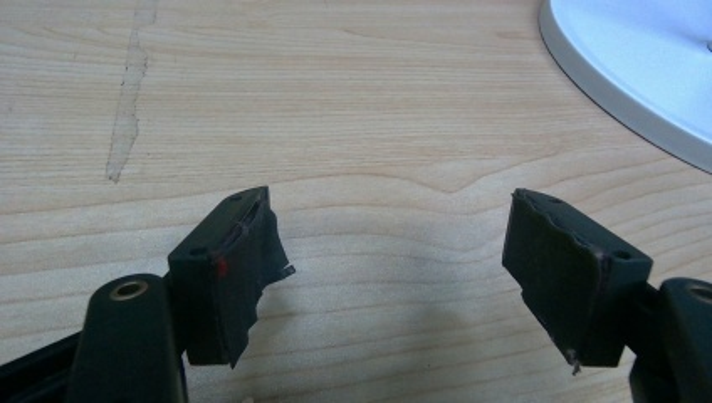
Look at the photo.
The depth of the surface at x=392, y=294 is 11.8 cm.
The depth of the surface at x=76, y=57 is 16.0 cm.
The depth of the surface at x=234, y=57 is 17.3 cm.
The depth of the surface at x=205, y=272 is 6.3 cm.
